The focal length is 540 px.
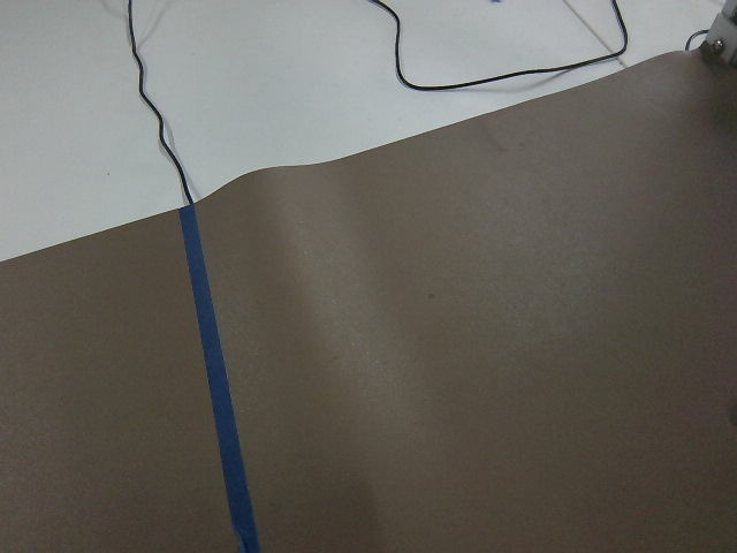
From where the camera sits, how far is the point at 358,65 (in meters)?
0.559

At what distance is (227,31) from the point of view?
1.995ft

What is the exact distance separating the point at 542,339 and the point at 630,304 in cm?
5.1

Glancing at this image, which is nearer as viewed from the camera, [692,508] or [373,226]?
[692,508]

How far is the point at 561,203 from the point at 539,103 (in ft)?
0.277

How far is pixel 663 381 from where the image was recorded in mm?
256

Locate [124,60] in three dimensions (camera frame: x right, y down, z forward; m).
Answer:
(-0.273, -0.246, 0.599)

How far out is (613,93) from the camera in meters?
0.356

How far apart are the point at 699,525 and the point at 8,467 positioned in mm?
320

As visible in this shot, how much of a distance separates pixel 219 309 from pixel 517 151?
0.676ft

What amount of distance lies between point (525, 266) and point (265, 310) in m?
0.145

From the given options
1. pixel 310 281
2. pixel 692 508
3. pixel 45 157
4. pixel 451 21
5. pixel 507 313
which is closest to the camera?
pixel 692 508

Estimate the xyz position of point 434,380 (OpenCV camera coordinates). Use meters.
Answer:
(0.033, 0.050, 0.267)

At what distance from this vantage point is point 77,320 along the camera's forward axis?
0.994ft

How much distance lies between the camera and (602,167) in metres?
0.325

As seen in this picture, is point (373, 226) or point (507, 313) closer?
point (507, 313)

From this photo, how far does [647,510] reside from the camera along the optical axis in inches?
8.98

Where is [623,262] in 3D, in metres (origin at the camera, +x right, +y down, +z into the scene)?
(0.138, -0.010, 0.291)

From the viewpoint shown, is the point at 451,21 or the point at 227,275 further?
the point at 451,21

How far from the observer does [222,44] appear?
59.8cm

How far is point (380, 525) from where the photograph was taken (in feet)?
0.772

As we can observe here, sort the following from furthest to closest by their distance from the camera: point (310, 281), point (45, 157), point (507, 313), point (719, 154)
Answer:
1. point (45, 157)
2. point (719, 154)
3. point (310, 281)
4. point (507, 313)

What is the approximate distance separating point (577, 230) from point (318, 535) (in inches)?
8.26
